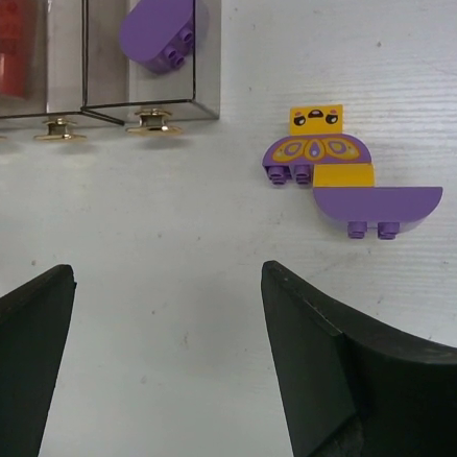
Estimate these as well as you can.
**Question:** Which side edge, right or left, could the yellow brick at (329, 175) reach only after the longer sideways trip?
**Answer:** left

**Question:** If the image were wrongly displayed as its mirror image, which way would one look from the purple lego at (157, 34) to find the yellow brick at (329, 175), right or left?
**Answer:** left

